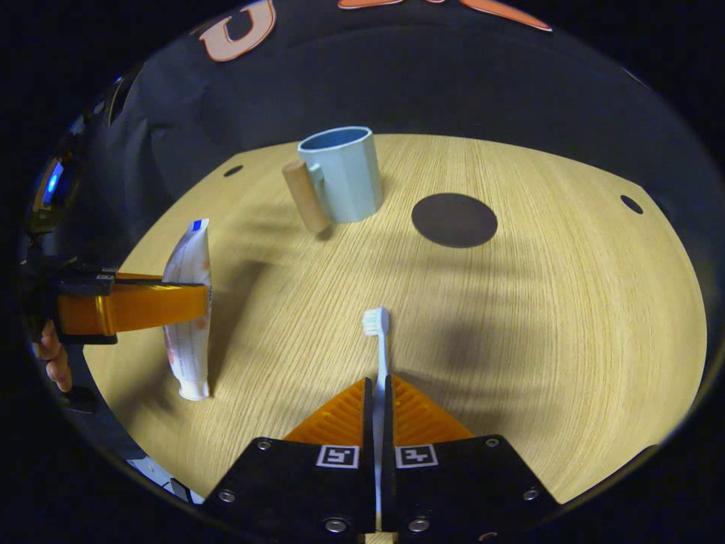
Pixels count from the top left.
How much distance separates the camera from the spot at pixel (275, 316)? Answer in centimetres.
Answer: 20.2
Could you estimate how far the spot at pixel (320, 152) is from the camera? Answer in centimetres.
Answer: 18.9
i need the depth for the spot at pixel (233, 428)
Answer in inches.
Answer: 5.4
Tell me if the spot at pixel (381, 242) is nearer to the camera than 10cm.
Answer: no
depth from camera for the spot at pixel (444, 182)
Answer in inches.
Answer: 11.2
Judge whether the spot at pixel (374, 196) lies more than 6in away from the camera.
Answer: yes
